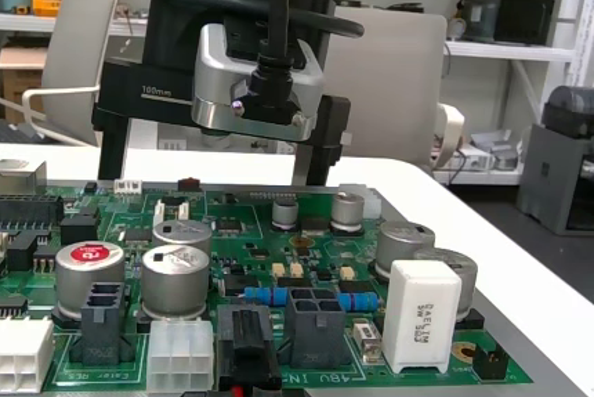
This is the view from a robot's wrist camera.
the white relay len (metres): 0.026
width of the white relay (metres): 0.018
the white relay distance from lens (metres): 0.130
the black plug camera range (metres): 0.111
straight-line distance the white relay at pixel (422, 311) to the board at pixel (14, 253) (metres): 0.123
